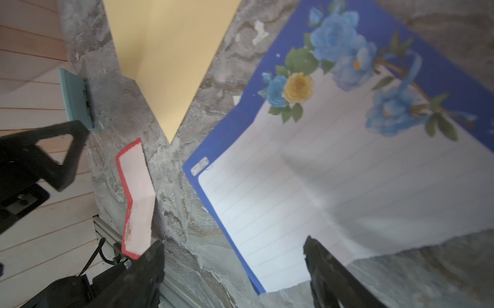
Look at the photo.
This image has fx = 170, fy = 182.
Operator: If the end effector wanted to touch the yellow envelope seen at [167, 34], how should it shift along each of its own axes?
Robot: Left 0.08 m / up 0.11 m / forward 0.15 m
